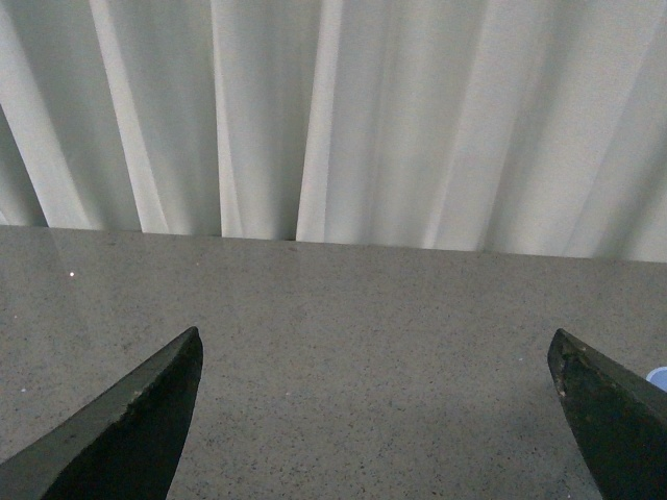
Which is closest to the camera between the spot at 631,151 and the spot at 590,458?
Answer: the spot at 590,458
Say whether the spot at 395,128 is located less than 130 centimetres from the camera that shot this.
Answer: yes
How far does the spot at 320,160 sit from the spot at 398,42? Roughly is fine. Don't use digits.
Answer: eighteen centimetres
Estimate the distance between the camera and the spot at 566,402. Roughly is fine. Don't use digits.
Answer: nine centimetres
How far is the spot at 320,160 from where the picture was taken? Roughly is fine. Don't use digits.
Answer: fifty-eight centimetres
